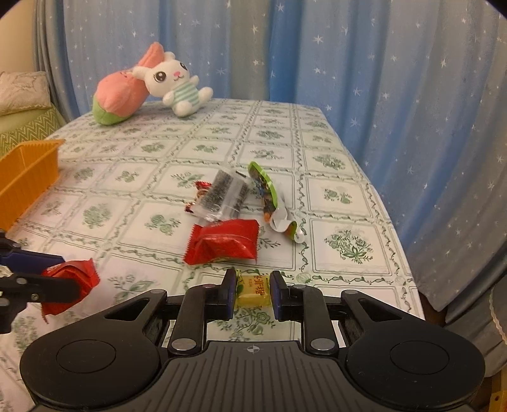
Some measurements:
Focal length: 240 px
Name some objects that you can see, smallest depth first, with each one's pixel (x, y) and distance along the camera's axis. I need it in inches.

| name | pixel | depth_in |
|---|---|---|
| clear plastic snack packet | [276, 213] | 9.0 |
| clear plastic snack packet | [223, 201] | 9.6 |
| pink plush toy | [117, 96] | 16.2 |
| white bunny plush toy | [170, 80] | 18.0 |

